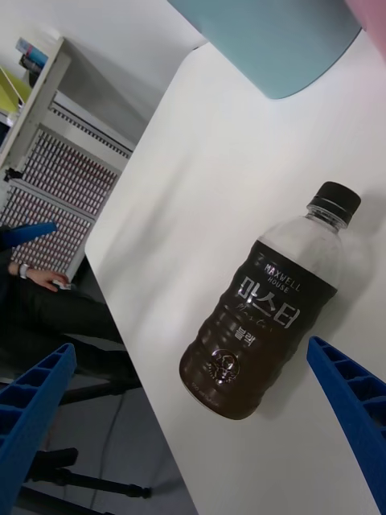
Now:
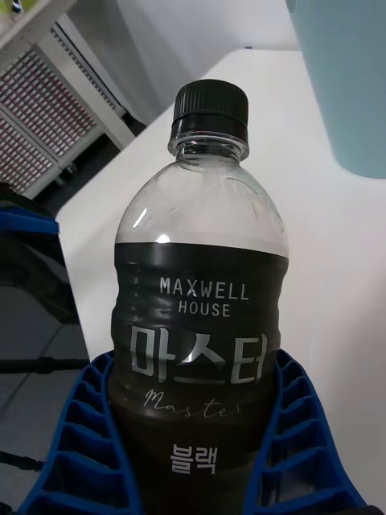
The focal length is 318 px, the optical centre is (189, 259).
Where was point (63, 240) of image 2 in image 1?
[91, 259]
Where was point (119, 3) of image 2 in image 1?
[94, 64]
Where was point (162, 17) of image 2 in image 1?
[127, 58]
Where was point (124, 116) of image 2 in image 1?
hidden
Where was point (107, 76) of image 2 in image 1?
[112, 131]
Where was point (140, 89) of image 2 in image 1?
[139, 129]
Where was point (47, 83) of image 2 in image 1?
[66, 156]
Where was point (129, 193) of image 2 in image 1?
[131, 200]
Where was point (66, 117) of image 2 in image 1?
[90, 178]
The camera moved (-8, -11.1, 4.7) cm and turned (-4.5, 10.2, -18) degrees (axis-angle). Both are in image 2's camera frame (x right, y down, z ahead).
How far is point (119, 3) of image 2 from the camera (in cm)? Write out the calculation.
Match in image 1: (94, 64)
Lens distortion: too large to triangulate
Estimated depth ≈ 119.9 cm
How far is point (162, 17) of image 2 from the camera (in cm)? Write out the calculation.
Match in image 1: (127, 58)
Lens distortion: too large to triangulate
Estimated depth ≈ 100.4 cm
